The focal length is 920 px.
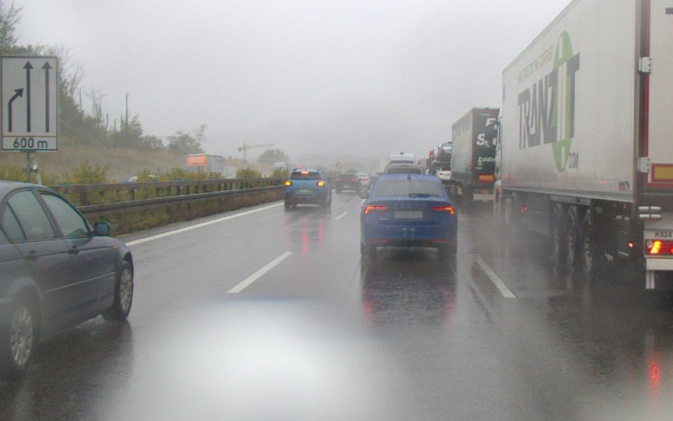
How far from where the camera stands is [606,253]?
9.91 meters

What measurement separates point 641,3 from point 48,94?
14812 mm

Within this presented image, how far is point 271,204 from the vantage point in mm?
41792

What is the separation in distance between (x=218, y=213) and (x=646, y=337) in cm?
2561

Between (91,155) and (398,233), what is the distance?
8751 mm

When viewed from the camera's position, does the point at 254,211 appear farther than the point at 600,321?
Yes

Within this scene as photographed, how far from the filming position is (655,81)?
967 centimetres

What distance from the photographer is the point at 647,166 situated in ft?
32.1

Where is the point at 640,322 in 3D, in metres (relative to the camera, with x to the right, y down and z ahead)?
(3.30, 1.17, 9.86)

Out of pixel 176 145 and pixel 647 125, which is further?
pixel 176 145

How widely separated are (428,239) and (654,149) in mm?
6369

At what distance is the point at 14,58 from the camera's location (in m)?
20.8

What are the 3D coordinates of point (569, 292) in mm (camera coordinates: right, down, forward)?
(2540, 860, 9921)

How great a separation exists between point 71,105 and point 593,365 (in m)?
14.6

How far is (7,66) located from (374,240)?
10002mm

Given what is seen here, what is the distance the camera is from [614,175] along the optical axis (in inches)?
390

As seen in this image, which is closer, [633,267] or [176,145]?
[633,267]

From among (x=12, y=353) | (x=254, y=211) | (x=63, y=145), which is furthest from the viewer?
(x=254, y=211)

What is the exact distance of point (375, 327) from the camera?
1570 centimetres

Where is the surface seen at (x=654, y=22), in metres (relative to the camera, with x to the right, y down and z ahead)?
(3.46, -1.95, 9.72)

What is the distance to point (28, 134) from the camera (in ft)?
68.8

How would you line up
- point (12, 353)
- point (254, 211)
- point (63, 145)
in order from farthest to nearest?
point (254, 211)
point (63, 145)
point (12, 353)

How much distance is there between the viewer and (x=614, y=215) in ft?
32.4
